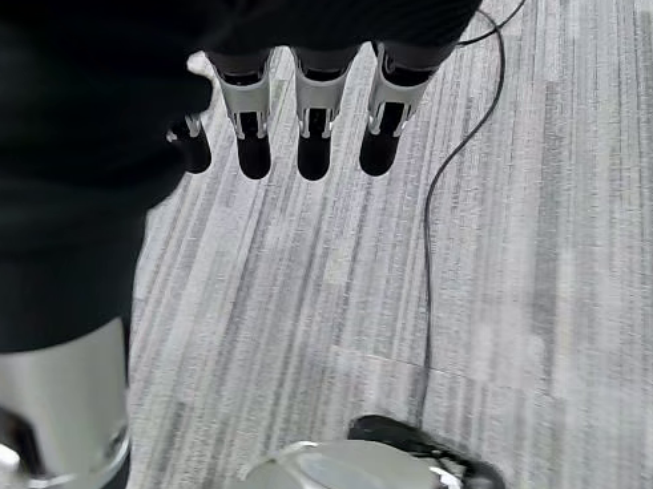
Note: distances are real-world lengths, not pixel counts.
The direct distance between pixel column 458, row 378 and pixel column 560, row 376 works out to 12.8 centimetres.
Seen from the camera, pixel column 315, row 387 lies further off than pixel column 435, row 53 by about 47.0 centimetres.
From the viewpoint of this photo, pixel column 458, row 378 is 57.9 centimetres away.
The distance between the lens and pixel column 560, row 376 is 57.9 centimetres.
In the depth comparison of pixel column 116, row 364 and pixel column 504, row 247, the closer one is pixel column 116, row 364.
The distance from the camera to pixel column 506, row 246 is 63.9 centimetres.
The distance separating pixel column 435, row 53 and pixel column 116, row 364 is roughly 10.3 centimetres.
